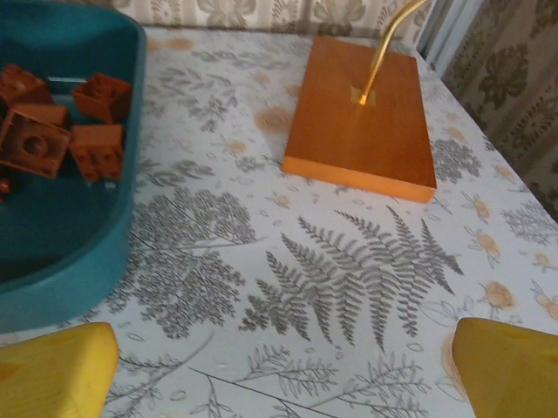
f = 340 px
the flat orange square stand at pixel x=362, y=113 range from camera = 30.7 centimetres
real distance the spot at pixel x=28, y=321 to the flat orange square stand at pixel x=362, y=113 = 27.9 centimetres
lens-to-spot at pixel x=492, y=395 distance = 7.9 centimetres
